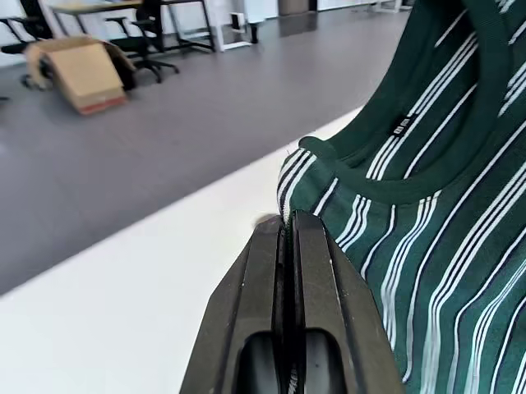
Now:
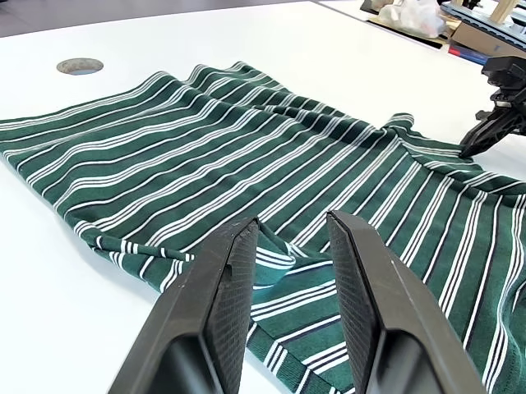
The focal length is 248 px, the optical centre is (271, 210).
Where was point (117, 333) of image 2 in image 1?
out of view
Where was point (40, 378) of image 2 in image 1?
out of view
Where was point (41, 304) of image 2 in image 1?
out of view
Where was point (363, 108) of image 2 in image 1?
out of view
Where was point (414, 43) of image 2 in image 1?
out of view
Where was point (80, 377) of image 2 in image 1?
out of view
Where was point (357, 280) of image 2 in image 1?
on the gripper
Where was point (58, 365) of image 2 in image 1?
out of view
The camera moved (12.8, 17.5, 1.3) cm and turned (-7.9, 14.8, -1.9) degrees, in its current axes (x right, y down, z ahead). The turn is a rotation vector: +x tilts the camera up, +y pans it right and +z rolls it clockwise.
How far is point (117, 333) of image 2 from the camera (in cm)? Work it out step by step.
In image 1: out of view, so can't triangulate
Estimated depth ≈ 15.9 cm
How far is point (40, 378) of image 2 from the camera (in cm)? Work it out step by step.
In image 1: out of view, so can't triangulate
Estimated depth ≈ 13.8 cm
